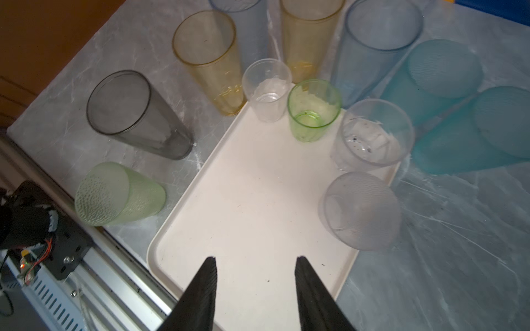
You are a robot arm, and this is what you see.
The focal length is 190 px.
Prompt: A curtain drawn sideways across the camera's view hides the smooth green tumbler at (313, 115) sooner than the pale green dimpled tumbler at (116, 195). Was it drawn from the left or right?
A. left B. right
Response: B

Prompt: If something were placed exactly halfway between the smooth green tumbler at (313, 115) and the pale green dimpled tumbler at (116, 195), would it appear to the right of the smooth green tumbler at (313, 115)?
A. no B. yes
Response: A

